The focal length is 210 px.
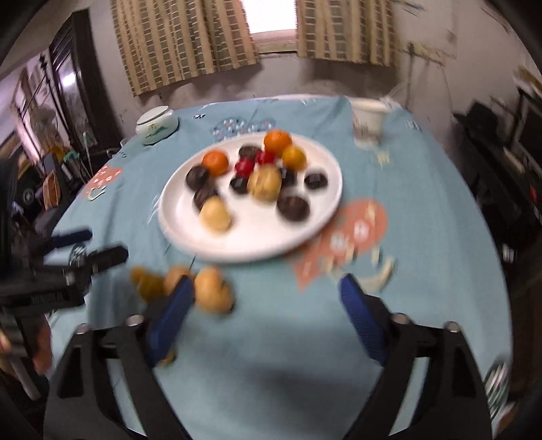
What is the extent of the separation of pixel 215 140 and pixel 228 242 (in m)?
0.29

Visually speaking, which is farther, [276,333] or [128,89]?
[128,89]

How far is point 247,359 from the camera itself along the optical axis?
15.8 centimetres

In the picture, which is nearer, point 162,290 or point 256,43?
point 162,290

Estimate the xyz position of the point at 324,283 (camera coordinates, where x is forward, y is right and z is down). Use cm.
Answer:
(19.0, 5.5, 6.0)

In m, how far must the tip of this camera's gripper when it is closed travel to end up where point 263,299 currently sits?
0.07

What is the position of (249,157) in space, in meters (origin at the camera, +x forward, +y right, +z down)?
(0.318, -0.029, -0.101)

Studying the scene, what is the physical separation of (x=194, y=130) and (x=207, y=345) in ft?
1.63

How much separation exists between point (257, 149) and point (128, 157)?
42.4 centimetres

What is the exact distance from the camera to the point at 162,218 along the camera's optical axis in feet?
0.80

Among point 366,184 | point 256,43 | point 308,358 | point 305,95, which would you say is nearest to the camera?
point 308,358

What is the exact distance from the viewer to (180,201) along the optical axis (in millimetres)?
294

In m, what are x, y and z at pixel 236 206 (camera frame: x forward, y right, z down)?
(0.282, -0.043, -0.019)

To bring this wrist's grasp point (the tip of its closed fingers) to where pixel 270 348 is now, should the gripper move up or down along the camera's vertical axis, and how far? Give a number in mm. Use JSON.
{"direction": "down", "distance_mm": 78}

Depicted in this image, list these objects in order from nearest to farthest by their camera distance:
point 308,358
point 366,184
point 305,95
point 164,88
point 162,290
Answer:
point 308,358, point 162,290, point 366,184, point 305,95, point 164,88

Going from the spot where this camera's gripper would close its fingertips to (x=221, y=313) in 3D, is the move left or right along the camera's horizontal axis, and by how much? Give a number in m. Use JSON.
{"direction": "left", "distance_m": 0.048}

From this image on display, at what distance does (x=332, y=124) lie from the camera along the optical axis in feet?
1.39

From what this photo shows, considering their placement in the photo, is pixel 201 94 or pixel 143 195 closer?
pixel 143 195

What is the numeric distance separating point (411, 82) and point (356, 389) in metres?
1.21

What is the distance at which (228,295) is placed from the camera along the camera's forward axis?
0.19m

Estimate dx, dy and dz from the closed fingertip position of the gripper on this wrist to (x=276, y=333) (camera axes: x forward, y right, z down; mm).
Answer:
(40, 7, 66)

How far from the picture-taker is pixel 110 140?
1.21 metres

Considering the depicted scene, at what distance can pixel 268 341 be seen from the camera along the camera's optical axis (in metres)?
0.17

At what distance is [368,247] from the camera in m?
0.21

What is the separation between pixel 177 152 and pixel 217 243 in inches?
12.02

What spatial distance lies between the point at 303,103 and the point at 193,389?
630 mm

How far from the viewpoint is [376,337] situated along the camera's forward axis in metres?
0.07
